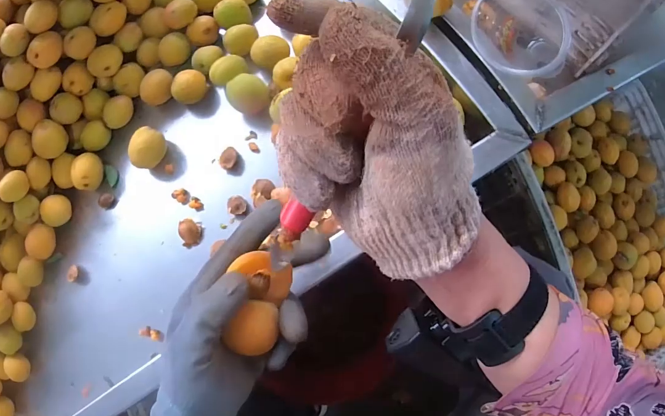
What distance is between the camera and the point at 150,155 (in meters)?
0.362

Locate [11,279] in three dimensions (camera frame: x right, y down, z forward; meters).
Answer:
(-0.404, 0.068, 0.347)

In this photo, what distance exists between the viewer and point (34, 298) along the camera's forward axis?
0.383m

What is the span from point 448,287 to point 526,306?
4.8cm

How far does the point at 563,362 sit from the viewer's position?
188 millimetres

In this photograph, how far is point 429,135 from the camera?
144 millimetres

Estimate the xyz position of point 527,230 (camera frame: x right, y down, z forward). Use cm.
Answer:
(30.7, 2.4, 54.4)

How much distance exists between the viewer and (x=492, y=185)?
63.7 cm

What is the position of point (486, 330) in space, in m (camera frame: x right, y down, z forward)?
(0.088, 0.066, 0.194)

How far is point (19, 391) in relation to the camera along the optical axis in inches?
13.95

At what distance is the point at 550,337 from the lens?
0.189 metres

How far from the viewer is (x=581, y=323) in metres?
0.198

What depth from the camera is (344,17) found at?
5.17 inches
